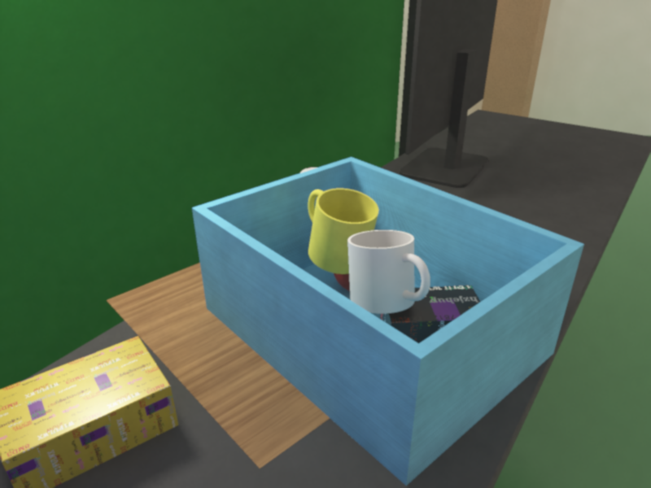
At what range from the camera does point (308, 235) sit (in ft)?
2.806

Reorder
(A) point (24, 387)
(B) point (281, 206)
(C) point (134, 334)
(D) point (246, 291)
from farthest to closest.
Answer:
(B) point (281, 206), (C) point (134, 334), (D) point (246, 291), (A) point (24, 387)

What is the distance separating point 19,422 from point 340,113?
52.24 inches

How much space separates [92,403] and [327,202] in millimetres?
390

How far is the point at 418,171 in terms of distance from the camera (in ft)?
4.097

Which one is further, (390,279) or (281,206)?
(281,206)

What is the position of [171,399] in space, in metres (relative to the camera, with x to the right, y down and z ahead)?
(-0.171, 0.173, 0.571)

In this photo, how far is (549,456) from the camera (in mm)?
1528

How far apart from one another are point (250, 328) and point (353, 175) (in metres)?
0.323

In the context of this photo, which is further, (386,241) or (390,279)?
(386,241)

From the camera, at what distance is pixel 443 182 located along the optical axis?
1194 millimetres

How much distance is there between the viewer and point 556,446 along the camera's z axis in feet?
5.121

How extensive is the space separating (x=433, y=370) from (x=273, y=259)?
0.219 metres

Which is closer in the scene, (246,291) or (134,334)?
(246,291)

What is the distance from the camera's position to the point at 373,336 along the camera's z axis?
48.3 cm

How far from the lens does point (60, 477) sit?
1.721 ft

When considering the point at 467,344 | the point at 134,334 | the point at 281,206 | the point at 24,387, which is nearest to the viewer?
the point at 467,344

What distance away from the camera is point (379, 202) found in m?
0.838

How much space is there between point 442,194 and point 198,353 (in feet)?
1.332

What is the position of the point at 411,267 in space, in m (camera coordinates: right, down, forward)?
(0.103, 0.028, 0.618)

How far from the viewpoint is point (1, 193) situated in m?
0.870

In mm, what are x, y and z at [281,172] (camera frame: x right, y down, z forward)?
(-127, -207, 1482)

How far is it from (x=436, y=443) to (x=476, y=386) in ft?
0.241
